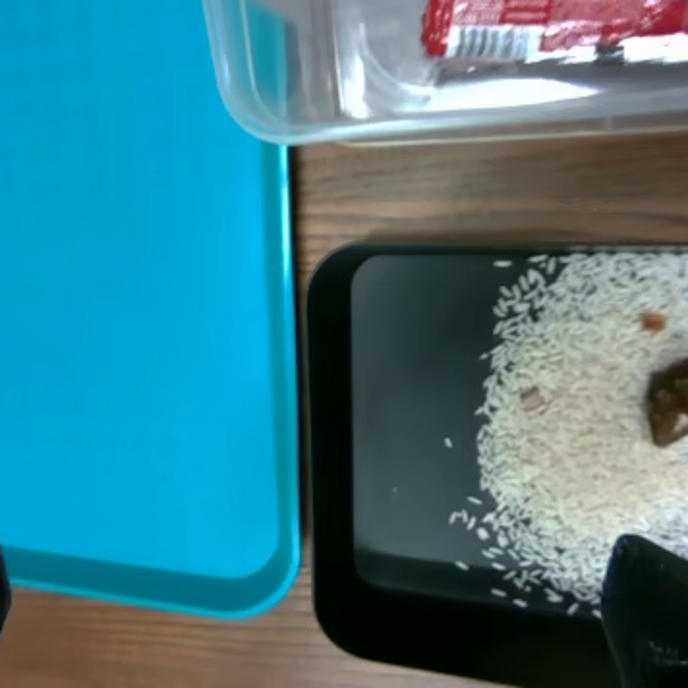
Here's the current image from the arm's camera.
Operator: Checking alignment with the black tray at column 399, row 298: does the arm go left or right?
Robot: Right, that's it.
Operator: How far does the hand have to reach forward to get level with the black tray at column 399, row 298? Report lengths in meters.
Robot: 0.18 meters or so.
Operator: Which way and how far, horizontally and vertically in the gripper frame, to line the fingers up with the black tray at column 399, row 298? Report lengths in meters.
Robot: Aligning the claw with the black tray at column 399, row 298 in the gripper's frame takes 0.04 meters right and 0.03 meters down.
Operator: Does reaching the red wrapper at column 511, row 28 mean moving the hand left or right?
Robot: That's right.
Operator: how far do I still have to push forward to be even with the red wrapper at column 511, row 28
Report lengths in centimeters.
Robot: 18 centimeters or so.
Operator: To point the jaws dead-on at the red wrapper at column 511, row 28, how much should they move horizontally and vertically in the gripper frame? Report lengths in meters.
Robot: It's 0.07 meters right and 0.08 meters up in the gripper's frame.
